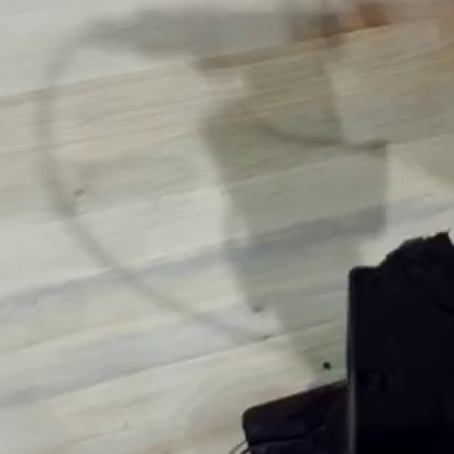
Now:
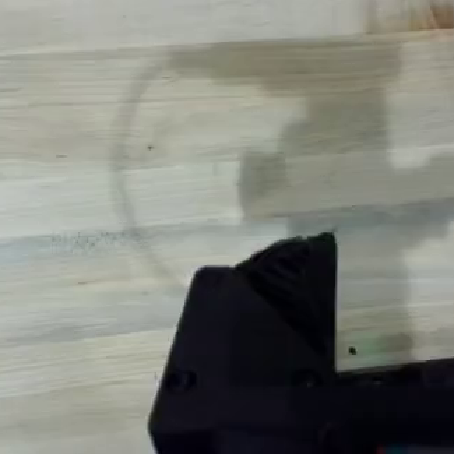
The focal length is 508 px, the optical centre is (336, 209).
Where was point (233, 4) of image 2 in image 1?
[145, 29]
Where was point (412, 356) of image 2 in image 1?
hidden
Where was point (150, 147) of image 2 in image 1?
[78, 193]
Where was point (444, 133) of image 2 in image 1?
[388, 134]
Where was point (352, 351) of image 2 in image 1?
[327, 366]
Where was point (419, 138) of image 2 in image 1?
[363, 143]
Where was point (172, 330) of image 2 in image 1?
[136, 375]
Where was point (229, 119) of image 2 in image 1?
[161, 151]
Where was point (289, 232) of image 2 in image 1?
[243, 257]
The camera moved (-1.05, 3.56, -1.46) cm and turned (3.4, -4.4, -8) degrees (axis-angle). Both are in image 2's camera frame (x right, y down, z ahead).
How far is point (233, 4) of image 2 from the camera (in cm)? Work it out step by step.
Same point in image 1: (145, 29)
Lens distortion: small
With the camera's turn undone = (145, 29) rotated by (-3.4, 4.4, 8) degrees = (215, 45)
Parallax in y = 45 - 4 = 41 px
Pixels from centre = 45 - 209 = -164 px
Depth = (focal length × move down - pixels from centre × move ahead) / parallax = (508 × 3.56 - (-164) × (-1.46)) / 41 = (1808.48 - 239.44) / 41 = 1569.04 / 41 = 38.3 cm
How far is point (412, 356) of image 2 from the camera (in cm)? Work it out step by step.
Same point in image 1: hidden, so can't triangulate
Depth by eye ≈ 46.5 cm
